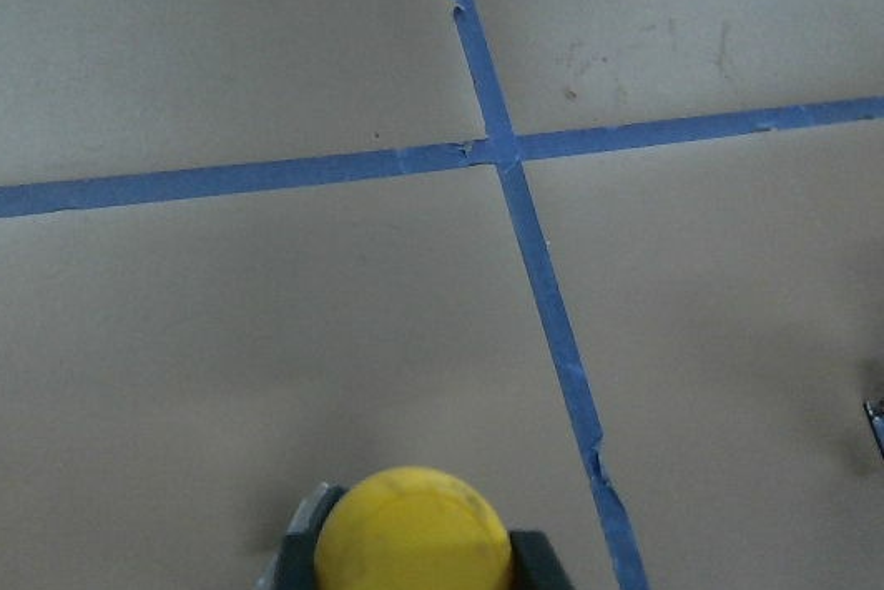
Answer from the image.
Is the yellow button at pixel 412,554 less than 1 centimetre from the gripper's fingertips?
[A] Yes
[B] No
B
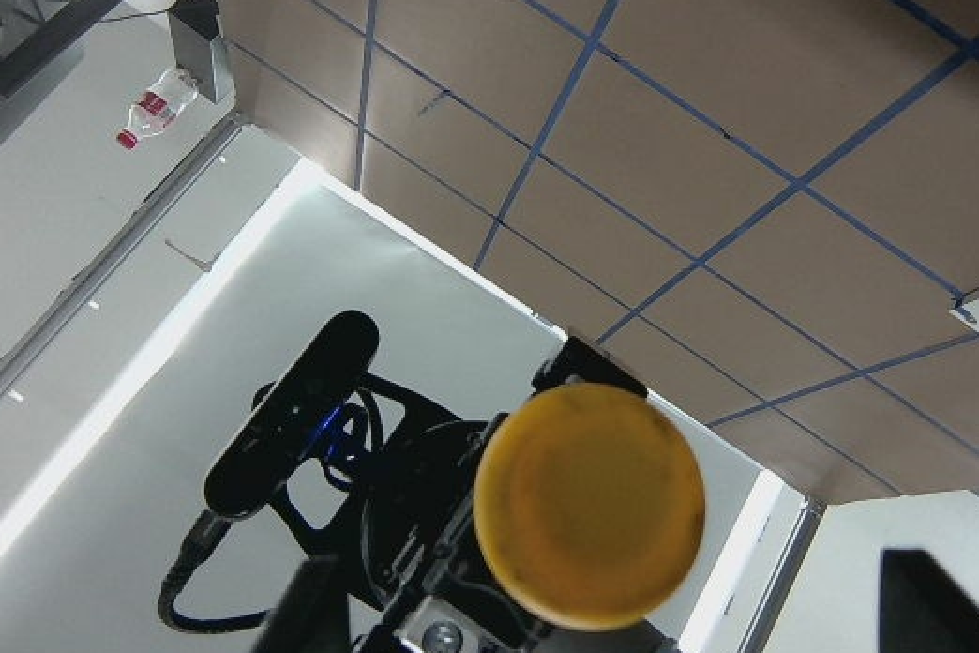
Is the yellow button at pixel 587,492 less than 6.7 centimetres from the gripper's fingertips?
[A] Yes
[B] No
A
